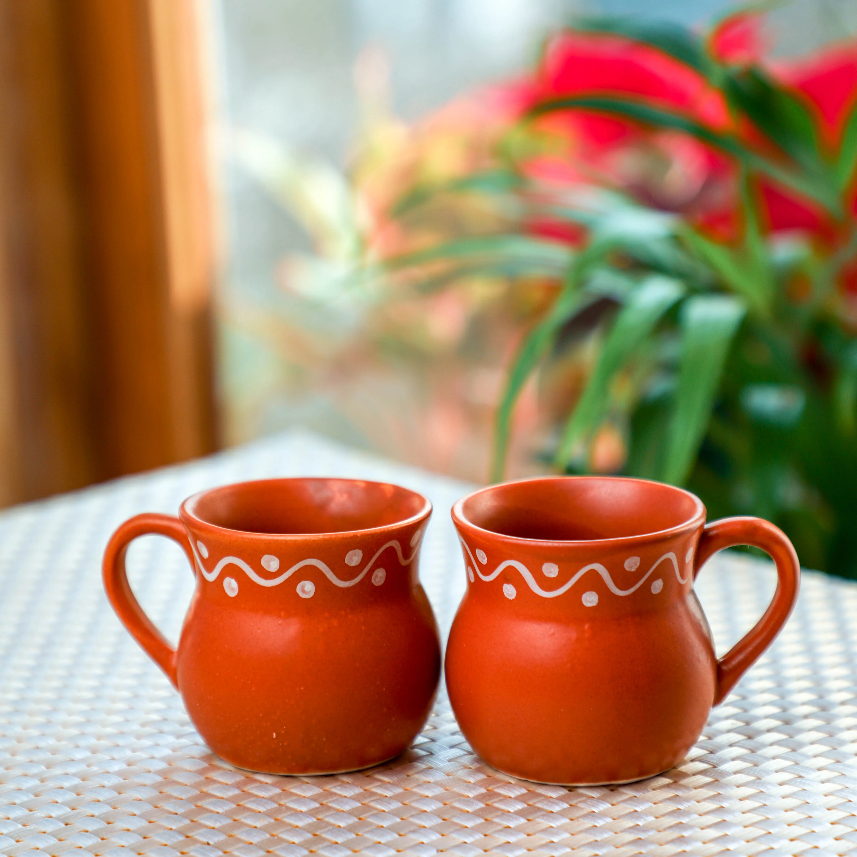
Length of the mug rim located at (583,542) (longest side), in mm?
Around 79 millimeters, longest side.
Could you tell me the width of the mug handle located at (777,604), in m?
Around 0.033 meters, I'd say.
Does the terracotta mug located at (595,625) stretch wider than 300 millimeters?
no
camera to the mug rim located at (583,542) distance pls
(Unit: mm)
490 millimeters or so.
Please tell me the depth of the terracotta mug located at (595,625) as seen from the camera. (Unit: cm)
The terracotta mug located at (595,625) sits about 49.9 centimeters away.
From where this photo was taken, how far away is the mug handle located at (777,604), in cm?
Roughly 52.8 centimeters from the viewpoint.
